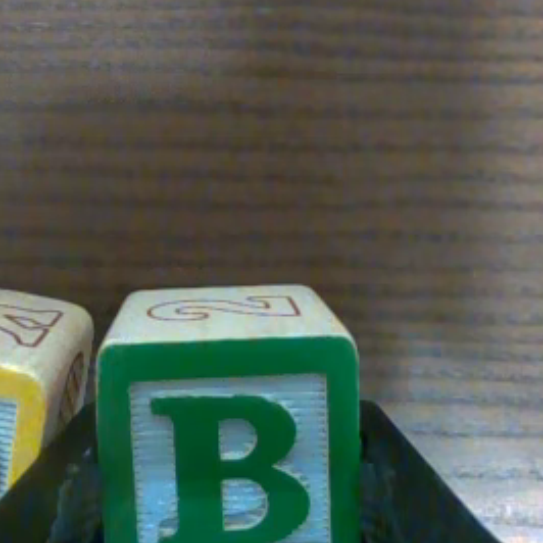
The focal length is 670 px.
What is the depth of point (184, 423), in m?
0.077
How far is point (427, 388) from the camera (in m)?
0.108
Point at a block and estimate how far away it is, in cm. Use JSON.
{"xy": [227, 362], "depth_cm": 7.7}
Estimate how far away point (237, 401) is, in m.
0.077
